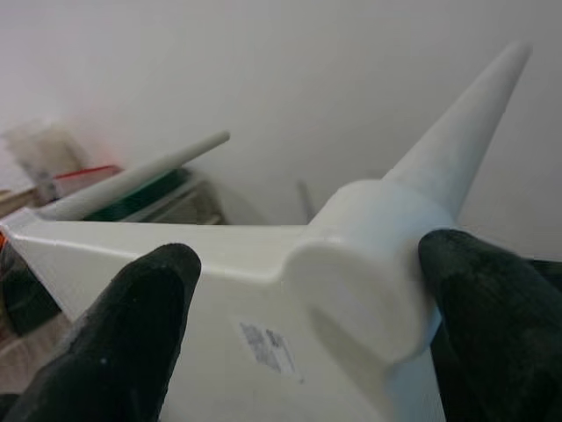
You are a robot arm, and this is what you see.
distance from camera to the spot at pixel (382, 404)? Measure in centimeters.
13.2 centimeters.
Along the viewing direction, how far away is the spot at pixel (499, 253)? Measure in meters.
0.074 meters.
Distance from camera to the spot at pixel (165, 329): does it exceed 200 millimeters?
No.
